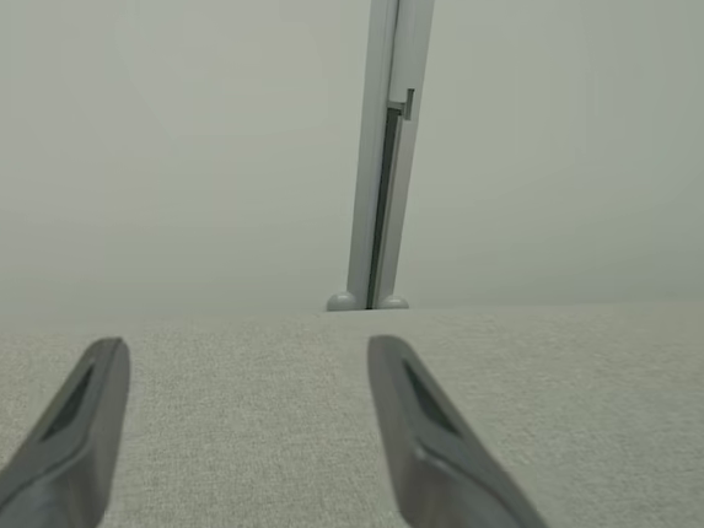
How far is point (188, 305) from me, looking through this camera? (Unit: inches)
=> 30.6 inches
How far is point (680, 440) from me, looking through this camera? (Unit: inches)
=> 13.7 inches
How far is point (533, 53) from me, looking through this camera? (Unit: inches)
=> 29.2 inches
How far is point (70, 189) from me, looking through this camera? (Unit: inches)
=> 27.0 inches
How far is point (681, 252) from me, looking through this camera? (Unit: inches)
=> 35.0 inches
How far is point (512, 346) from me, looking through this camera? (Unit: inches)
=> 17.5 inches
